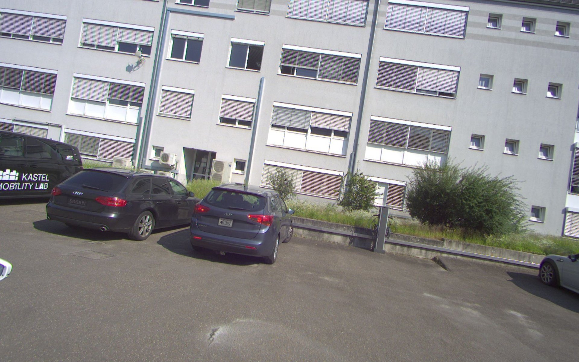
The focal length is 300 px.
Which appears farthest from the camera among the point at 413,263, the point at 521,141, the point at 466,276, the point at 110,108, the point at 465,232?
the point at 110,108

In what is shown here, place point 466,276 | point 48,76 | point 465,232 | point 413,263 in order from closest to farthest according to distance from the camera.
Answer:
point 466,276
point 413,263
point 465,232
point 48,76

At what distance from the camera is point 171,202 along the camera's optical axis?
7300mm

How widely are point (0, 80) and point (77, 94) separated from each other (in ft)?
19.1

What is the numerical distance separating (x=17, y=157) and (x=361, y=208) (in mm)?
11776

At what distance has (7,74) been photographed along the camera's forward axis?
17.2m

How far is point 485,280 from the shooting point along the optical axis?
7787mm

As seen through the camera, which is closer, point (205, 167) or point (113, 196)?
point (113, 196)

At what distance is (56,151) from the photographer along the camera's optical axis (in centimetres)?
898

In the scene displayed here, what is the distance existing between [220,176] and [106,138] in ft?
23.0

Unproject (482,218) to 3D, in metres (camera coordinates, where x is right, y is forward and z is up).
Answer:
(6.65, 10.31, -0.99)

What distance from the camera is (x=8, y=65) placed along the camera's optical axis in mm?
17114

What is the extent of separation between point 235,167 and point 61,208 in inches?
426

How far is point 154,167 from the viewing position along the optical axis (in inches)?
642

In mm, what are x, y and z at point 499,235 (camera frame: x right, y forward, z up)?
(6866, 9789, -1472)

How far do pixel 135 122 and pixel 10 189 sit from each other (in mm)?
9895

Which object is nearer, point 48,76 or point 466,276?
point 466,276

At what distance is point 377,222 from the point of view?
10.7 meters

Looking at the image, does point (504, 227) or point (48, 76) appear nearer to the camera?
point (504, 227)

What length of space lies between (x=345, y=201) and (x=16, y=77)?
1973 centimetres

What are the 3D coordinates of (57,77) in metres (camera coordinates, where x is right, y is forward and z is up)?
(-15.42, 19.64, 7.08)

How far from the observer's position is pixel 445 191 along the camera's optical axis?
1083 centimetres

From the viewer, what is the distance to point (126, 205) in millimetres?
5745
